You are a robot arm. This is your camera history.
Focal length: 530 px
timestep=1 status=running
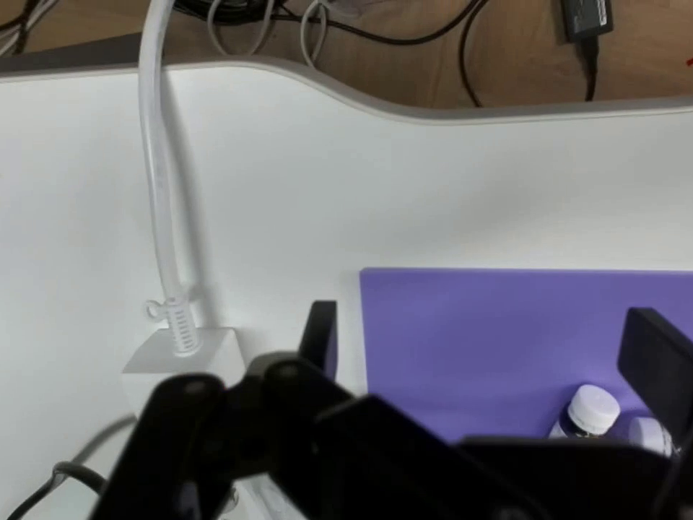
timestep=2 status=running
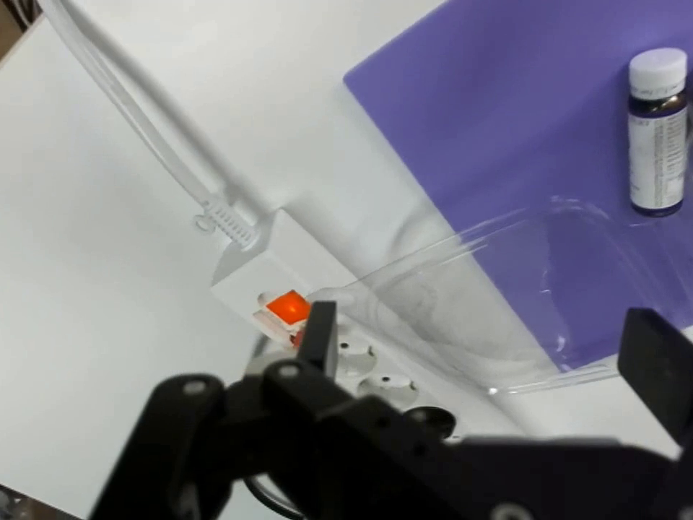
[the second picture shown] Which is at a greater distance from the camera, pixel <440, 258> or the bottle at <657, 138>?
Of the two, pixel <440, 258> and the bottle at <657, 138>, the farther is pixel <440, 258>.

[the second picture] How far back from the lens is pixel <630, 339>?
Seen from the camera, pixel <630, 339> lies at a depth of 0.15 m.

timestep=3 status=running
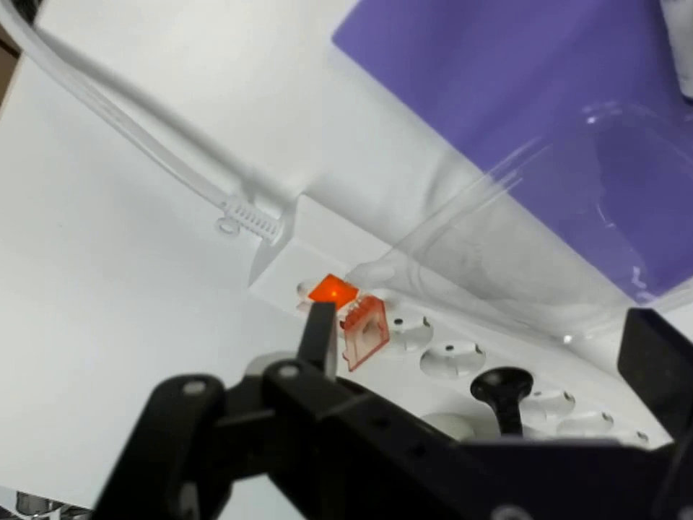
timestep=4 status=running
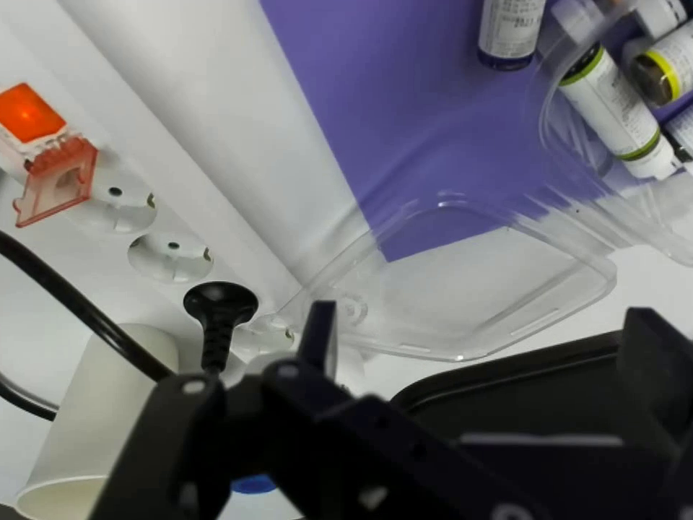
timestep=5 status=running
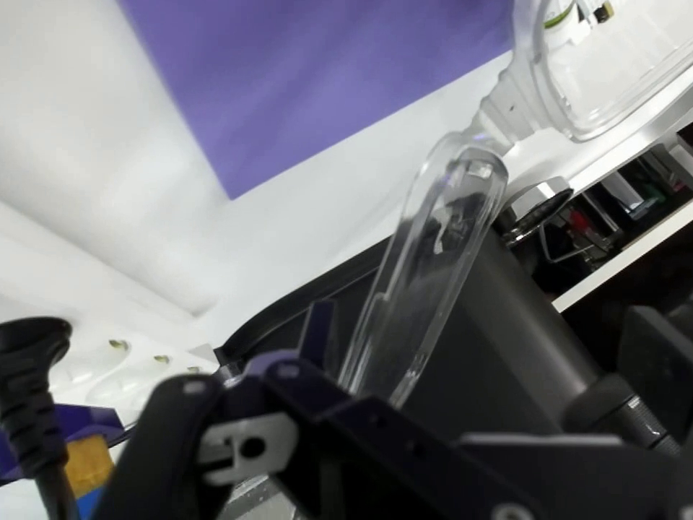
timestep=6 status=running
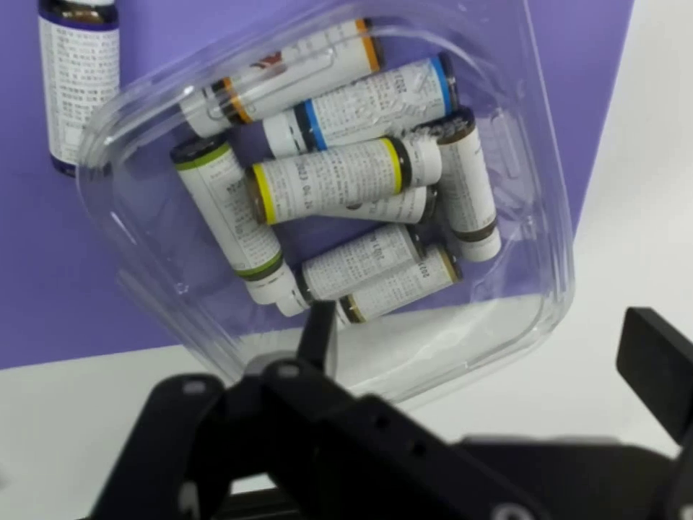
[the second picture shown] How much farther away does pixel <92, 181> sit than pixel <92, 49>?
Behind pixel <92, 49>, at a greater camera distance, sits pixel <92, 181>, by 0.05 m.

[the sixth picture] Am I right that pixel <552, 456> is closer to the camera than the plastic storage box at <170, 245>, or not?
yes

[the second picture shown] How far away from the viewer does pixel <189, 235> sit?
The estimated depth of pixel <189, 235> from the camera is 0.32 m.

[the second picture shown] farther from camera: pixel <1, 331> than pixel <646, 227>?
yes

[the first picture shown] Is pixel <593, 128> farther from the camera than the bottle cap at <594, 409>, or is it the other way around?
Of pixel <593, 128> and the bottle cap at <594, 409>, the one sitting further away is the bottle cap at <594, 409>.

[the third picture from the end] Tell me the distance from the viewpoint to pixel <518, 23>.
The camera is separated from pixel <518, 23> by 0.21 m.

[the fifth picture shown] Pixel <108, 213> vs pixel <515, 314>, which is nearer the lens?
Of pixel <108, 213> and pixel <515, 314>, nearest the camera position is pixel <108, 213>.

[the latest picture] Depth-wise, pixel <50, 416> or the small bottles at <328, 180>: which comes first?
From the camera's viewpoint, the closer of pixel <50, 416> and the small bottles at <328, 180> is the small bottles at <328, 180>.

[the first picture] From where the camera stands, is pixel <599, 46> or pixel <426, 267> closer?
Comparing pixel <599, 46> and pixel <426, 267>, the smaller distance from the camera belongs to pixel <426, 267>.

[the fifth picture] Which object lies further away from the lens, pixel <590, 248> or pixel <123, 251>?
Between pixel <590, 248> and pixel <123, 251>, the one lying at greater depth is pixel <590, 248>.

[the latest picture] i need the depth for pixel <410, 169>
The camera is separated from pixel <410, 169> by 0.23 m.

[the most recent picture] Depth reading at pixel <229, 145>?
The picture puts pixel <229, 145> at a depth of 0.23 m.

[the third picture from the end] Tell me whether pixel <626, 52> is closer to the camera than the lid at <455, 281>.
yes

